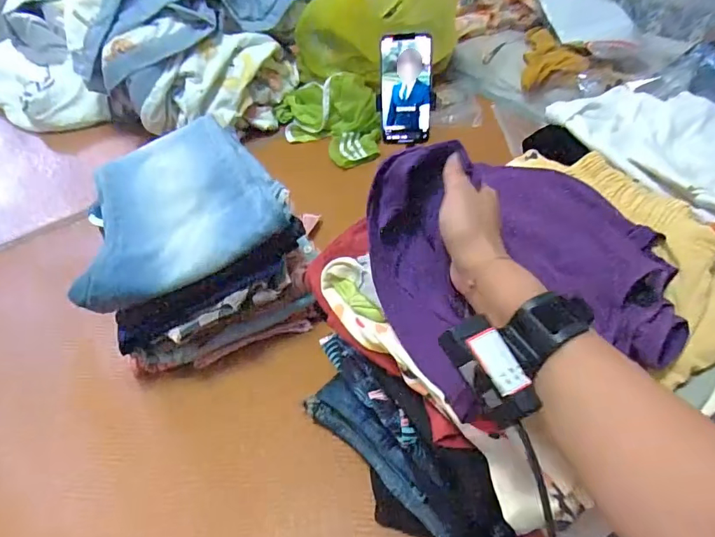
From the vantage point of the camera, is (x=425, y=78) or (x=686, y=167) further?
(x=425, y=78)

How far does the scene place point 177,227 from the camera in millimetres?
620

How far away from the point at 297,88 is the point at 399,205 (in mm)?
807

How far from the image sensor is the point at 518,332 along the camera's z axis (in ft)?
1.040

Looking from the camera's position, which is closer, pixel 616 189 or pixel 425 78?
pixel 616 189

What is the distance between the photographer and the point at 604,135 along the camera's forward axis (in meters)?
0.493

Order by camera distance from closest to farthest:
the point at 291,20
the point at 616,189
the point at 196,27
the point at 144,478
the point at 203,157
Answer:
the point at 616,189
the point at 144,478
the point at 203,157
the point at 196,27
the point at 291,20

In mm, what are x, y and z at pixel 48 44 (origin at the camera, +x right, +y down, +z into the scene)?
(-734, -532, 1124)

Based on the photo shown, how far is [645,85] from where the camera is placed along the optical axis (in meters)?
0.966

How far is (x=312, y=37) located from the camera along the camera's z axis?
1079 mm

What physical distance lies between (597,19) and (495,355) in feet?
3.681

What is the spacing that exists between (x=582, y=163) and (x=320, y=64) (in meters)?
0.806

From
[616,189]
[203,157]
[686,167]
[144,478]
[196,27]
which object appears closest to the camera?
[616,189]

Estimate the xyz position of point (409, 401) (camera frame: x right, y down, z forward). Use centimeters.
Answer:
(4.8, 12.3, 43.9)

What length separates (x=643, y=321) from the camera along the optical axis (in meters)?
0.349

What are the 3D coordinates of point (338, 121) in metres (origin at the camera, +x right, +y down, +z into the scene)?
(-0.041, -0.322, 1.040)

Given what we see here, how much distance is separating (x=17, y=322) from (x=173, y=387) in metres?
0.295

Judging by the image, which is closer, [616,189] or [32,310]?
[616,189]

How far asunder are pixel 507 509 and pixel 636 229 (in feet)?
0.793

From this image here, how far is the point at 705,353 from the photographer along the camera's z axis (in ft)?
1.114

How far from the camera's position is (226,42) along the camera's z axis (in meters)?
0.983

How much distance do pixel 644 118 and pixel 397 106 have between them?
1.059 feet

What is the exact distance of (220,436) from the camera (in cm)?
60.6
